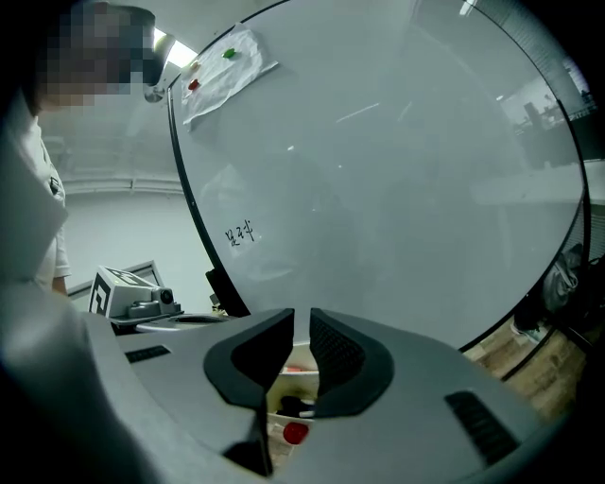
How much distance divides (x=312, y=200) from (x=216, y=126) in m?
0.204

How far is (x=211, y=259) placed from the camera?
21.4 centimetres

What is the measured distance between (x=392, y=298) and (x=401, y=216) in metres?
0.099

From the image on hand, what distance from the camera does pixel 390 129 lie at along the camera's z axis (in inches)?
4.79

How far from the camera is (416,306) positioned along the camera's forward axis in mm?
145

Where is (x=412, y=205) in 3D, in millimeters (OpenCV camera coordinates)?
(120, -37, 131)

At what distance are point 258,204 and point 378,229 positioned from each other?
0.482 ft

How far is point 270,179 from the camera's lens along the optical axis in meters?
0.167

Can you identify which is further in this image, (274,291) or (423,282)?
(274,291)

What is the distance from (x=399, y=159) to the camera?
4.97 inches

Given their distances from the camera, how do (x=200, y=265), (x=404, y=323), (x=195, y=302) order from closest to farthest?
(x=404, y=323), (x=195, y=302), (x=200, y=265)

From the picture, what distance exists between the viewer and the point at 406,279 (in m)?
0.144

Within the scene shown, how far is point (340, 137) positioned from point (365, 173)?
0.164 ft

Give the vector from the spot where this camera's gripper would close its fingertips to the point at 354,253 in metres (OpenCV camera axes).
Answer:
(0.066, -0.037, 0.050)

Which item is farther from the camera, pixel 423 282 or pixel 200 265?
pixel 200 265

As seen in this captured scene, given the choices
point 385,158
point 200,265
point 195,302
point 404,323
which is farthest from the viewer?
point 200,265

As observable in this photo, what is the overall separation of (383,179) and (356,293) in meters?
0.136

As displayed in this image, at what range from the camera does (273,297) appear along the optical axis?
0.195 metres

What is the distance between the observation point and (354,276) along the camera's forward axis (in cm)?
16.0

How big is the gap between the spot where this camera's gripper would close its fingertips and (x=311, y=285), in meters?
0.073

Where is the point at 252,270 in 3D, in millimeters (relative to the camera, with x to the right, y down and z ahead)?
(-70, 45, 196)

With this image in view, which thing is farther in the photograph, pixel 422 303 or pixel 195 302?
pixel 195 302

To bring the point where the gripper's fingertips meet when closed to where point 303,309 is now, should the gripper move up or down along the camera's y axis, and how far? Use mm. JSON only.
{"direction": "down", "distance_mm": 44}

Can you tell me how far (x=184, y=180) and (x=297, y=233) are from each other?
23.5 cm

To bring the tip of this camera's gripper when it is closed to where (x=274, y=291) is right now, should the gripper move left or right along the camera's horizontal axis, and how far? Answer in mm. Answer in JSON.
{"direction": "left", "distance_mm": 32}

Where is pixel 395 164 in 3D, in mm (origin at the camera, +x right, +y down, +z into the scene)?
(101, -81, 129)

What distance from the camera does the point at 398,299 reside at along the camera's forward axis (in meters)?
0.150
